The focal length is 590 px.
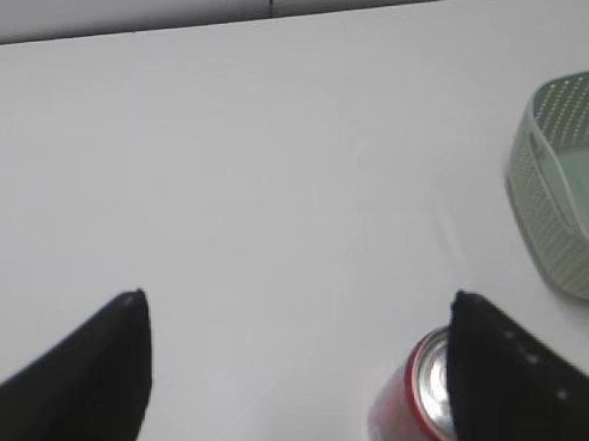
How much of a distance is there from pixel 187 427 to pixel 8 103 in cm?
30.0

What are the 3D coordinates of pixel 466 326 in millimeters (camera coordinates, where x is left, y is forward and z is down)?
(-31, 108, 19)

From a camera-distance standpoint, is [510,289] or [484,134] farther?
[484,134]

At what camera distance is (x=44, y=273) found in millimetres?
418

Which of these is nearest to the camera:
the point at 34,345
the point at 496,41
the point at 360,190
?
the point at 34,345

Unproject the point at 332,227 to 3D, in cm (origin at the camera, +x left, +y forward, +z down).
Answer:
(-2.9, 44.7, 0.5)

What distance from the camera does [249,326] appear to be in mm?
410

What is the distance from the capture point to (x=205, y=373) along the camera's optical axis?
0.40m

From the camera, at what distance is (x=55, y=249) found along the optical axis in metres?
0.43

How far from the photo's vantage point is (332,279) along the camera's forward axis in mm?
429

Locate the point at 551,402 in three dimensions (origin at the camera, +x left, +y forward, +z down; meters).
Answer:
(-0.034, 0.081, 0.024)

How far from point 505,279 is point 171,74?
31.7 centimetres

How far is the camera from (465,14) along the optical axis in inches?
22.06

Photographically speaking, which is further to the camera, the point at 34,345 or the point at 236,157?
the point at 236,157

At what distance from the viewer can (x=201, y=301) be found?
1.364ft

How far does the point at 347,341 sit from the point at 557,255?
0.502 ft

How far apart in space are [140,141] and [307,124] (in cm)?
13.7

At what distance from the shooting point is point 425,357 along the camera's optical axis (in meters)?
0.28

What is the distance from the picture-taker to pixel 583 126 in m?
0.47

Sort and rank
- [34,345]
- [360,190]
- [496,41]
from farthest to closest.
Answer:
1. [496,41]
2. [360,190]
3. [34,345]

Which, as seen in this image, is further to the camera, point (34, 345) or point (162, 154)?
point (162, 154)

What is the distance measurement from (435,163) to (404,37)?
140mm

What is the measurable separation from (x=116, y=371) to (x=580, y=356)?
0.39 meters
